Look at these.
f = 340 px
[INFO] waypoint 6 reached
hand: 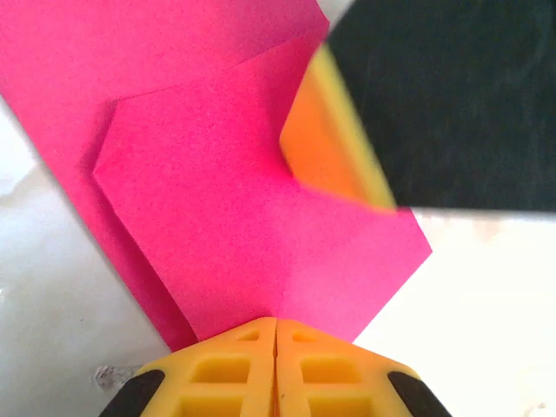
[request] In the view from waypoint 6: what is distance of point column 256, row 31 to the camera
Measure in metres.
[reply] Roughly 0.099 m
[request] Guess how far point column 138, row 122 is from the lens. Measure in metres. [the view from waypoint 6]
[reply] Roughly 0.081 m
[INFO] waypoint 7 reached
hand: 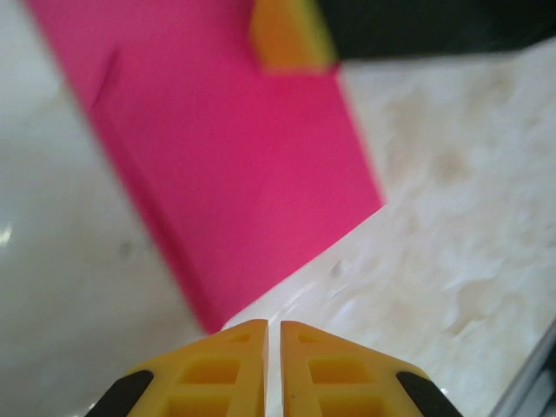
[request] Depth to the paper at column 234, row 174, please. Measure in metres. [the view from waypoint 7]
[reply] Roughly 0.117 m
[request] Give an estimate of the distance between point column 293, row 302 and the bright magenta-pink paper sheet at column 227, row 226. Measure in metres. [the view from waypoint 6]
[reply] Roughly 0.030 m
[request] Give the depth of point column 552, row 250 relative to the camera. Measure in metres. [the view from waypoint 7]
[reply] Roughly 0.240 m
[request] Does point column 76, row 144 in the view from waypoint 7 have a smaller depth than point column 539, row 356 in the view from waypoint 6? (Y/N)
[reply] Y
